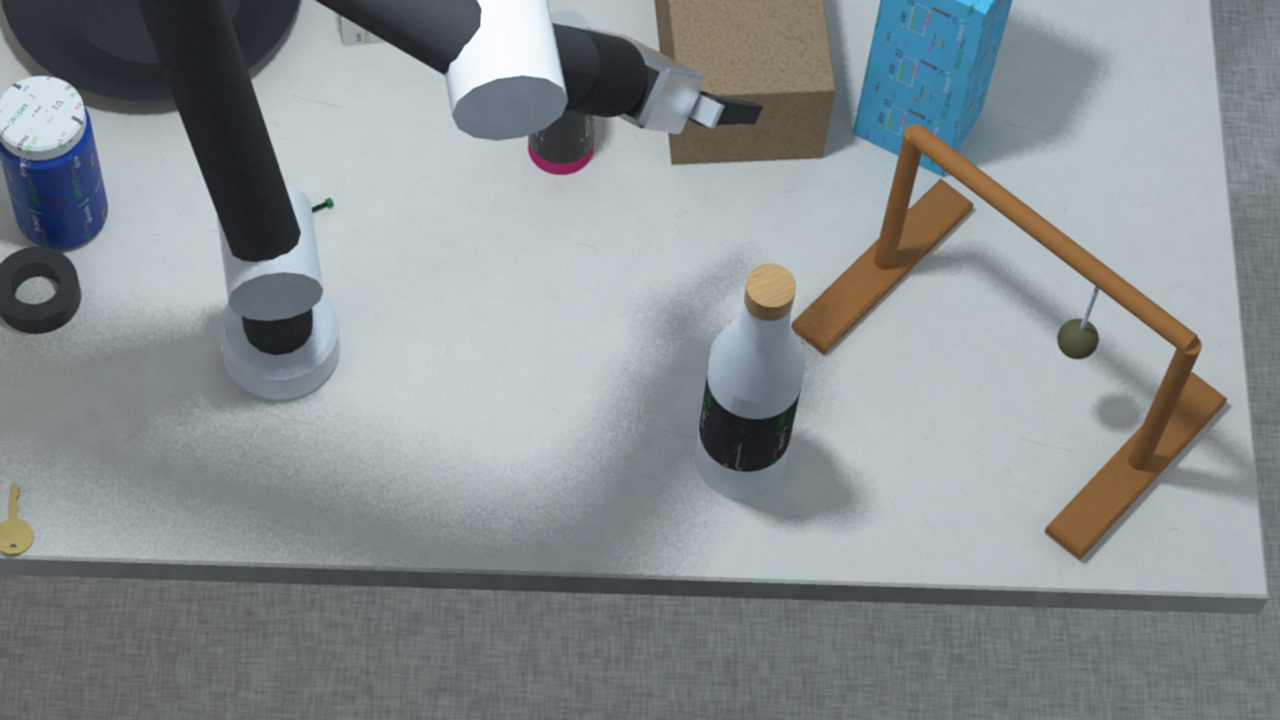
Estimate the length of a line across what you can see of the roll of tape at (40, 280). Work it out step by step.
Actual size: about 6.0 cm
Edges: (40, 247), (40, 333)
Apparent size = 333 - 247 = 86 px
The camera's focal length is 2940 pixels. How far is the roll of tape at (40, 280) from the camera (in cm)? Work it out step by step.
Depth = focal length * actual size / apparent size = 2940 * 6.0 / 86 = 205.1 cm
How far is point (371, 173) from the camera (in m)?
2.046
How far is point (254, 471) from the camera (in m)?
1.933
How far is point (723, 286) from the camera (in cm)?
201.7
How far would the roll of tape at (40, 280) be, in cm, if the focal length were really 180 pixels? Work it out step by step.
Depth = focal length * actual size / apparent size = 180 * 6.0 / 86 = 12.6 cm
